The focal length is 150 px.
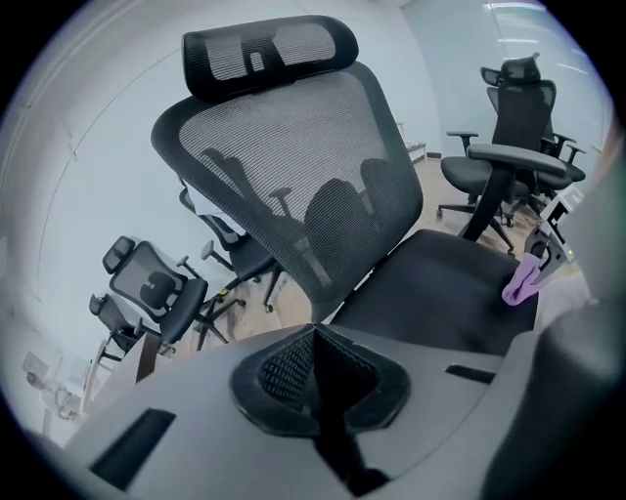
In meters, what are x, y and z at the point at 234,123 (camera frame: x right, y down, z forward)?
(-0.121, -0.199, 0.168)

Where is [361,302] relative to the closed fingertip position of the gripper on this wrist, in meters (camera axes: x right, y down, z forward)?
(0.124, 0.083, 0.277)

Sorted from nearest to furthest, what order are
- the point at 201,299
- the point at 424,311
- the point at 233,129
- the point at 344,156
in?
1. the point at 233,129
2. the point at 344,156
3. the point at 424,311
4. the point at 201,299

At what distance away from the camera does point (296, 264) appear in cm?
25.2

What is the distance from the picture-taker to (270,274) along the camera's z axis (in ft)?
4.409

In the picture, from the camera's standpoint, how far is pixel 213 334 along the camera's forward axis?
1.087m

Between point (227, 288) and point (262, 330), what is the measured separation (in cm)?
72.5

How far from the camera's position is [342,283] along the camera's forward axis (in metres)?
0.320

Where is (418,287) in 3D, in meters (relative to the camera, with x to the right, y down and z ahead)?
(0.279, 0.093, 0.342)

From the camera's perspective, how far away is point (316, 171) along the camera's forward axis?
0.240m

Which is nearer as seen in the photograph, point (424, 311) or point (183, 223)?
point (424, 311)

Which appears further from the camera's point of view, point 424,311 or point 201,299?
point 201,299

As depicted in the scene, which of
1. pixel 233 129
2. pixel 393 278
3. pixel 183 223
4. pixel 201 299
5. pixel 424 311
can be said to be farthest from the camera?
pixel 183 223

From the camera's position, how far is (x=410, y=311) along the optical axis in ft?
1.018

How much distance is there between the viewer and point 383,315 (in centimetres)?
33.0

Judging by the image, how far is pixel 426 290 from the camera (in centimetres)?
32.4

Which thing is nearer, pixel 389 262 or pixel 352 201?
pixel 352 201

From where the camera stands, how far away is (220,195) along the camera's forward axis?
185 millimetres

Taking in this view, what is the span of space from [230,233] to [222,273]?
0.541 meters

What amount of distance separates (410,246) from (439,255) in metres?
0.099

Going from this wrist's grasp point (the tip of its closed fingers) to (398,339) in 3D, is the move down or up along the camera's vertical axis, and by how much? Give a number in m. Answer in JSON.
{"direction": "down", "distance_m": 0.137}

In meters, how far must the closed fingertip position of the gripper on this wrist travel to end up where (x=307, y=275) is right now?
0.157

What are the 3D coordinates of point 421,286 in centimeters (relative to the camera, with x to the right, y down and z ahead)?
(28.6, 9.0, 33.9)

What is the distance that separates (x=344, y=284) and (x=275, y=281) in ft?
2.850

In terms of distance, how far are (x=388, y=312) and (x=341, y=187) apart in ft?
1.019

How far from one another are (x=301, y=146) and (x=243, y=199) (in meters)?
0.133

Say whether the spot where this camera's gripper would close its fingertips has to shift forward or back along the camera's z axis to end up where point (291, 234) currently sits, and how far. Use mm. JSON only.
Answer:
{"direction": "forward", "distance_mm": 133}
